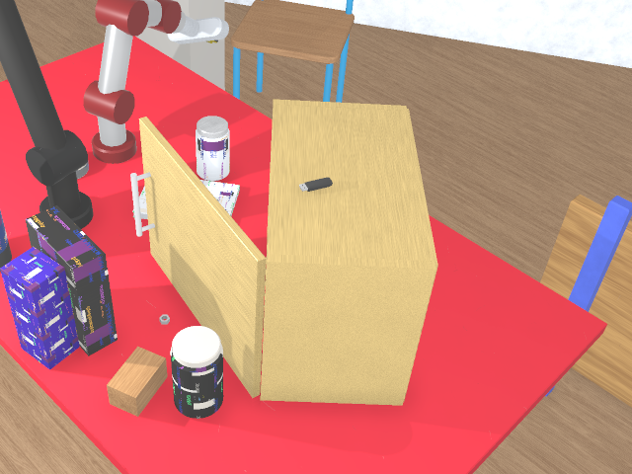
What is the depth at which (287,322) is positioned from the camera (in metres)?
1.190

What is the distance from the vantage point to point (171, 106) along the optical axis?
193.9cm

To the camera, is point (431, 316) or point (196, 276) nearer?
point (196, 276)

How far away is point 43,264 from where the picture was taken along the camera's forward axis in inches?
48.86

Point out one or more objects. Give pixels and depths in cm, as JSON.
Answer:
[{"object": "box", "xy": [40, 306], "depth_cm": 123.6}, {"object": "plug", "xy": [316, 185], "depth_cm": 122.4}]

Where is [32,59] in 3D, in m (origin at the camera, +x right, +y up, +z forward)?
(-0.503, 0.314, 1.399)

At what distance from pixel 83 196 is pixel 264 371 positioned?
60.1cm

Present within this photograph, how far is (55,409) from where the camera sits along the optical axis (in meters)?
2.359

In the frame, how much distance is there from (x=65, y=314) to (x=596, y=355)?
180.2cm

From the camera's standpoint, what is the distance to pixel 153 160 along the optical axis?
4.417 feet

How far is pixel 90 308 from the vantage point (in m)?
1.293

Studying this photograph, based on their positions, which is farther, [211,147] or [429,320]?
[211,147]

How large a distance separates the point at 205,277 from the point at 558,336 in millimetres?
656

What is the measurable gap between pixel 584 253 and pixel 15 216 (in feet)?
5.267

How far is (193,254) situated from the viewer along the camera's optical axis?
1.333 m

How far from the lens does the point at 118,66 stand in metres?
1.648

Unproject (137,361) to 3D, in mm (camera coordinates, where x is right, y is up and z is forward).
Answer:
(-291, -204, 1295)

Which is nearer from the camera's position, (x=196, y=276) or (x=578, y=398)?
(x=196, y=276)
